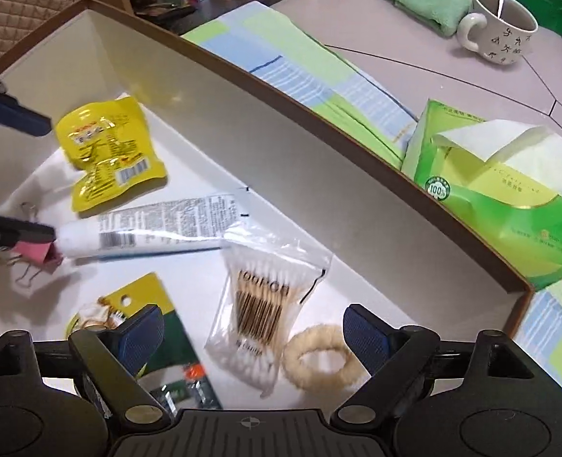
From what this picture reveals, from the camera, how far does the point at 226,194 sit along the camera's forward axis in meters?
0.257

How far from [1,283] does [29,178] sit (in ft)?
0.320

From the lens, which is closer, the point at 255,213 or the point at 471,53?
the point at 255,213

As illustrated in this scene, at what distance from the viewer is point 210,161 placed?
0.900 ft

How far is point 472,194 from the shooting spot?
19.2 cm

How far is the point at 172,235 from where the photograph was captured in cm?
23.7

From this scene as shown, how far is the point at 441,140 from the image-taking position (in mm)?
205

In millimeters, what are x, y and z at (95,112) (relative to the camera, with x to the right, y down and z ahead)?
(-159, -101, 276)

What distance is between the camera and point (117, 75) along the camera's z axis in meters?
0.277

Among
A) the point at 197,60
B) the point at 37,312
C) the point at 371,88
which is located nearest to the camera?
the point at 197,60

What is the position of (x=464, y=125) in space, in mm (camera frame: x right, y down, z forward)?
(122, -67, 212)

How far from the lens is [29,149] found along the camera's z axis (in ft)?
0.829

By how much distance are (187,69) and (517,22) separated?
1.286ft

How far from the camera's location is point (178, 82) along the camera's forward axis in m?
0.213

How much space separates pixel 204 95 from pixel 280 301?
129 millimetres

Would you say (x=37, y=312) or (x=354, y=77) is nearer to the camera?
(x=37, y=312)

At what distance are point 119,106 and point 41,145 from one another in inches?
3.11
